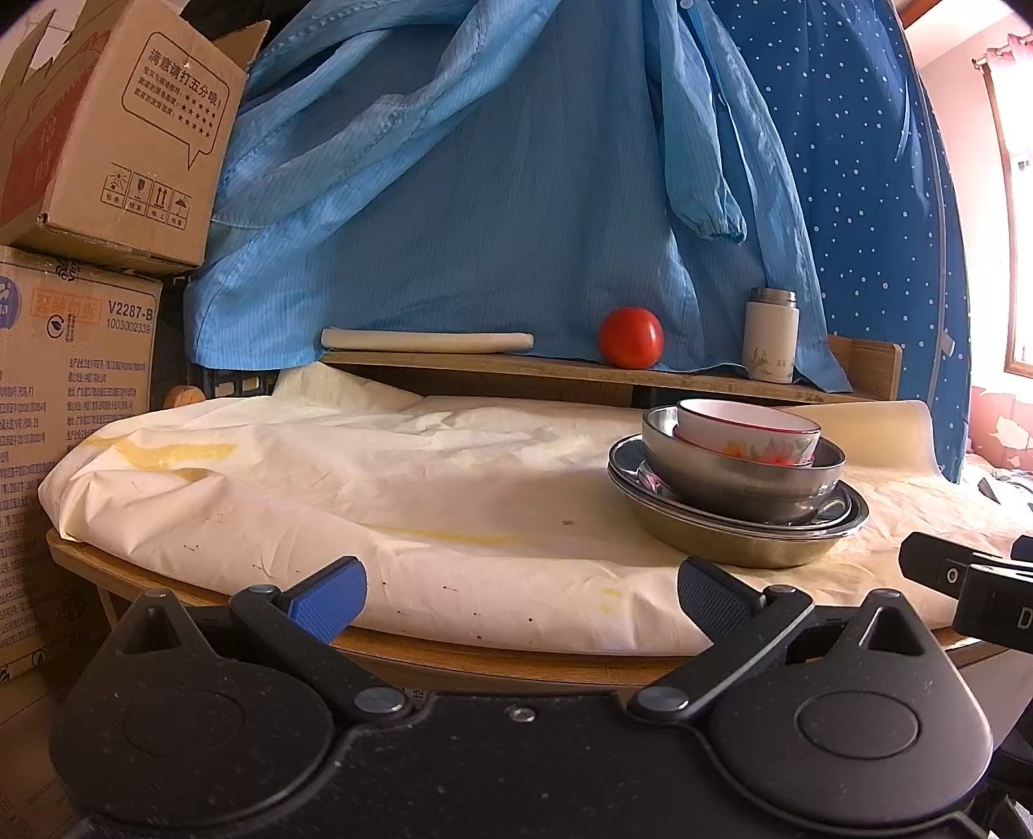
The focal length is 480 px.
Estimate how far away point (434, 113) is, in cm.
36.5
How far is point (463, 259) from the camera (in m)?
0.518
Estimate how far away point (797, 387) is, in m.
0.486
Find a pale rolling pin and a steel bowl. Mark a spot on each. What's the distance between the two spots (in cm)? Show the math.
Pale rolling pin: pixel (335, 339), depth ~ 48.6 cm
Steel bowl: pixel (715, 482), depth ~ 22.5 cm
Gap across the image ~ 32.4 cm
Depth gap = 48.6 - 22.5 = 26.1 cm
Total distance = sqrt(gap across the image**2 + depth gap**2) = sqrt(32.4**2 + 26.1**2) = 41.6 cm
